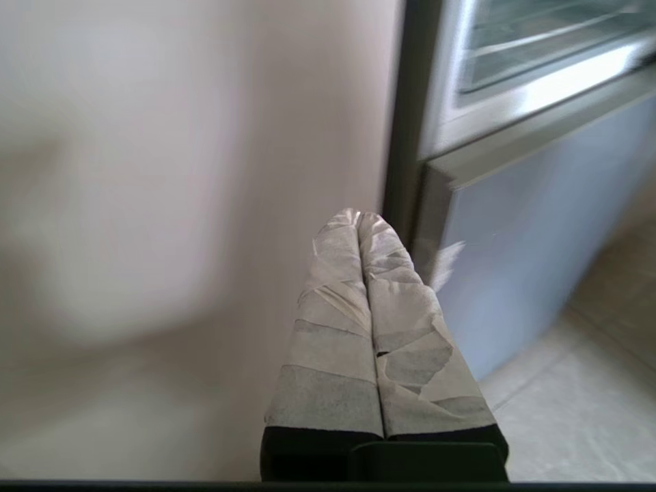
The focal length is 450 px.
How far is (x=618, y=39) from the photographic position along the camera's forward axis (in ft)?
2.330

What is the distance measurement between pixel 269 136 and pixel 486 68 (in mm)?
314

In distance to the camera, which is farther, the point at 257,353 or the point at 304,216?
the point at 257,353

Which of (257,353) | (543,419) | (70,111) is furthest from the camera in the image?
(543,419)

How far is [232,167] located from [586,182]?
2.009 feet

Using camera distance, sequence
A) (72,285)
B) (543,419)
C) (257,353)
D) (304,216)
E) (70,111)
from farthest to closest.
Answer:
(543,419) > (257,353) > (304,216) > (72,285) > (70,111)

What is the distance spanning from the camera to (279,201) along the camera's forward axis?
0.491 metres

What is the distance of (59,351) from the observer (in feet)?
1.445

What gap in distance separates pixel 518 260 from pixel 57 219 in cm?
70.0

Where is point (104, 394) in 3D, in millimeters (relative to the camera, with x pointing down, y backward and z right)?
(176, -520, -267)

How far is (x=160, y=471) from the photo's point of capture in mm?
709

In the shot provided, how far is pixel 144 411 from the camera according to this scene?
58.3 cm

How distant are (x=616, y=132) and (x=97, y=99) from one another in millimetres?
723

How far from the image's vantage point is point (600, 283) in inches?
56.62

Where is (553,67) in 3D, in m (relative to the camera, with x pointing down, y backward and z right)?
(-0.249, -0.637, 0.313)

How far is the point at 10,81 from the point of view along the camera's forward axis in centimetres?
28.4

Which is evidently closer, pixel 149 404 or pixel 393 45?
pixel 393 45

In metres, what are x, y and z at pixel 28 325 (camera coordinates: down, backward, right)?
(0.073, -0.401, -0.277)

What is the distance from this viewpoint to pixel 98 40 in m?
0.299

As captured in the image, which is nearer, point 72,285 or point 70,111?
point 70,111

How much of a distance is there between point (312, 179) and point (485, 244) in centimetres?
30.9

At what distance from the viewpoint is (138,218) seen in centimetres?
40.1

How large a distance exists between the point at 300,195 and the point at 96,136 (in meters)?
0.222
